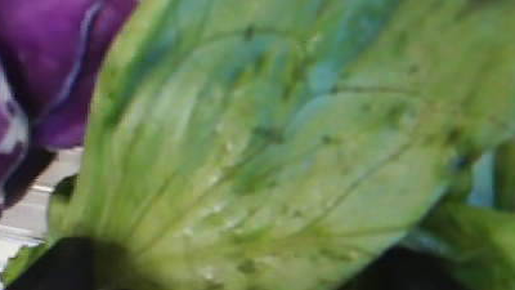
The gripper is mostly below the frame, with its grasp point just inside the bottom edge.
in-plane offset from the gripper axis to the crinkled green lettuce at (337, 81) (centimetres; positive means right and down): (1.5, -4.5)
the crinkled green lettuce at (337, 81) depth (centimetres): 9.3
